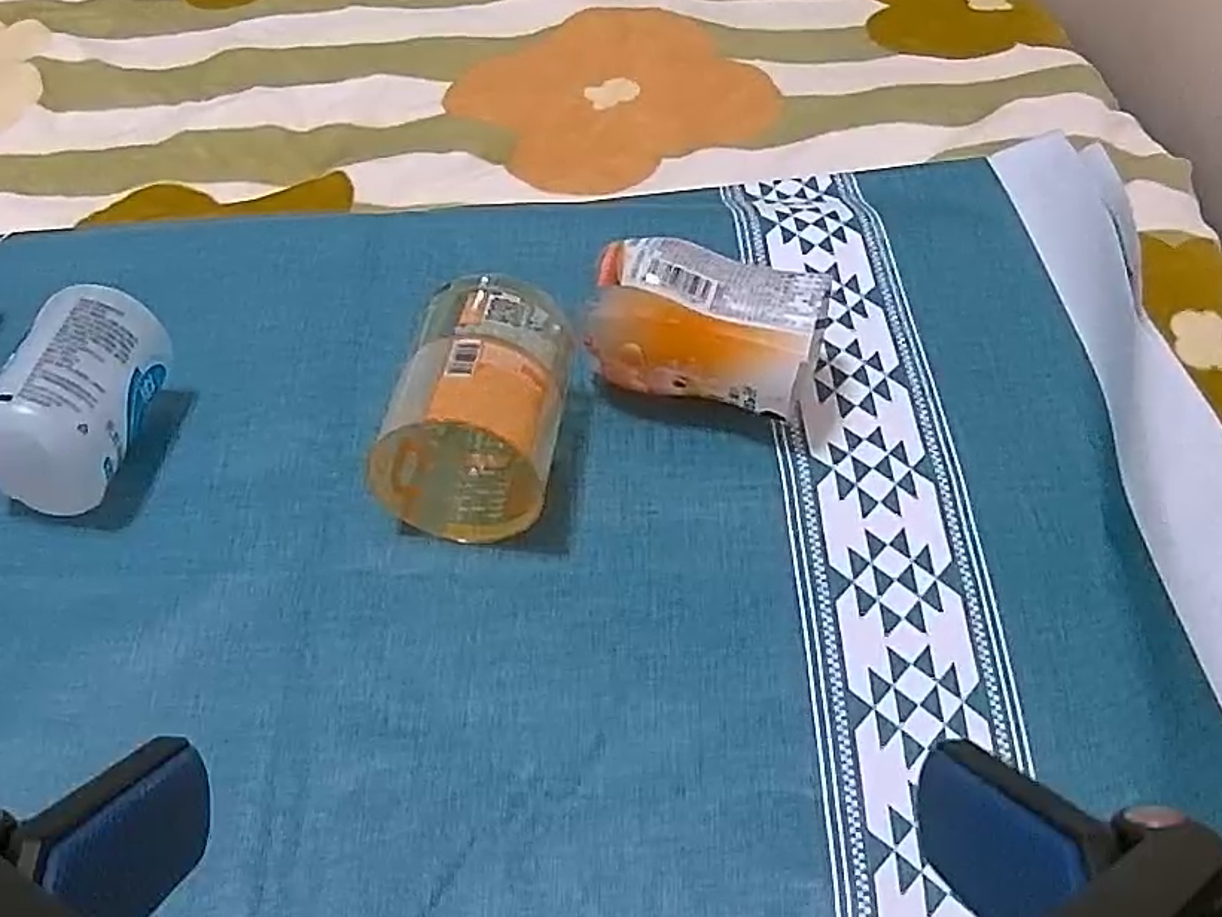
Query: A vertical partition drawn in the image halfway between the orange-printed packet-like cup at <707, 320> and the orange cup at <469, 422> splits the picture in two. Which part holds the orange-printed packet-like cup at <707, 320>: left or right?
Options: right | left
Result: right
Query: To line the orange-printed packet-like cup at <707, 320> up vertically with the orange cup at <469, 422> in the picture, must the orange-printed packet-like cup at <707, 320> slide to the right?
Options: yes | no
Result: no
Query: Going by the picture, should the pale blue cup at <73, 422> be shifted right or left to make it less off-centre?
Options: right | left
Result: right
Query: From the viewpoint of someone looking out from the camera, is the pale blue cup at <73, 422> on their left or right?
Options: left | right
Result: left
